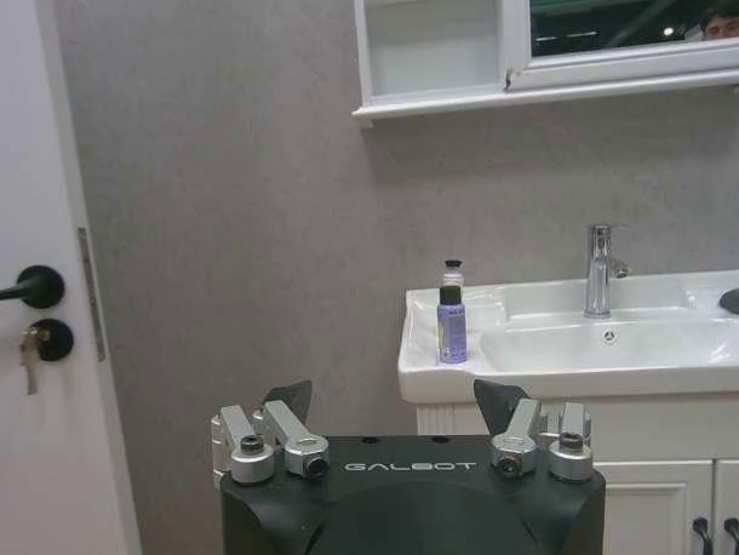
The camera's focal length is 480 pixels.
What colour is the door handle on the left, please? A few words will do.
It is black.
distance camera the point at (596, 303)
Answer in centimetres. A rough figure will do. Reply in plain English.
Relative to the camera, the point at (596, 303) sits at a depth of 94 centimeters.
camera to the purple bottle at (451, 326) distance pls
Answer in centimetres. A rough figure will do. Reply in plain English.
The camera's distance to the purple bottle at (451, 326) comes out to 72 centimeters.
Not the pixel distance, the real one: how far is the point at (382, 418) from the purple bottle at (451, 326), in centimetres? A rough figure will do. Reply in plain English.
Straight-line distance, the point at (382, 418) to the purple bottle at (451, 326): 45 centimeters.
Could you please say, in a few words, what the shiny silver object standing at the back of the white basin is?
A chrome faucet
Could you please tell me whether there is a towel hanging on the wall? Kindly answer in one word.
No
